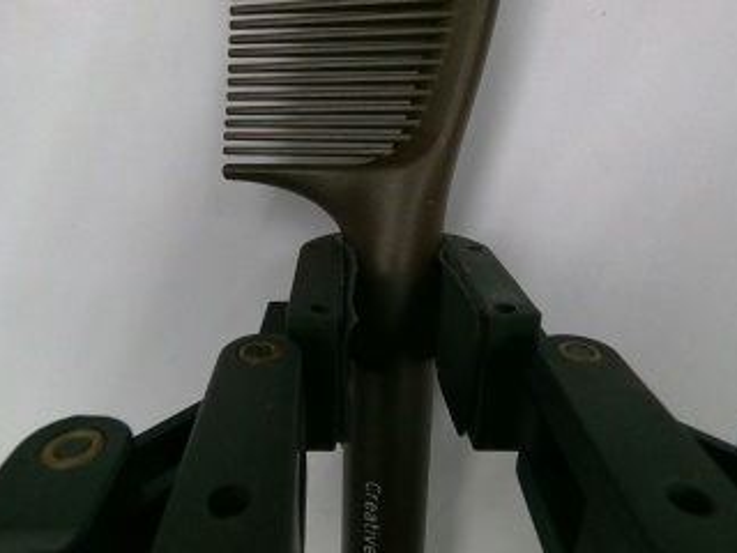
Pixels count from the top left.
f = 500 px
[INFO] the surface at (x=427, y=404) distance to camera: 3.8 inches
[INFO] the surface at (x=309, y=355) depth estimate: 2.9 inches
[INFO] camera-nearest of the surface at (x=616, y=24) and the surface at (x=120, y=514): the surface at (x=120, y=514)
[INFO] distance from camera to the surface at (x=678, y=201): 4.0 inches
